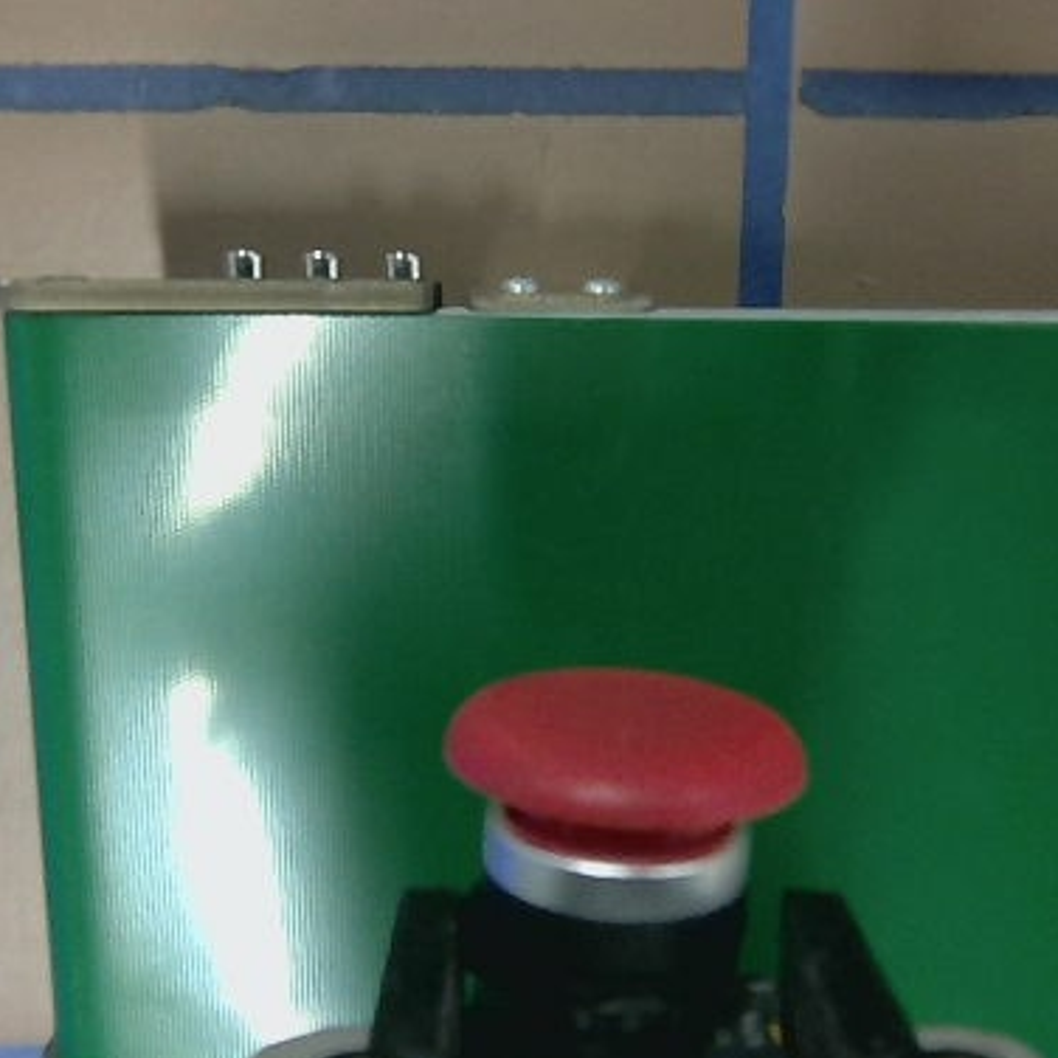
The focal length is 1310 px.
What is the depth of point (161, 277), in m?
0.296
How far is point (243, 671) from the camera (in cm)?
24.1
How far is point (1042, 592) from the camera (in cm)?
23.8
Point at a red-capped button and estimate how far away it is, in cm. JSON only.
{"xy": [623, 752], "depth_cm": 15.0}
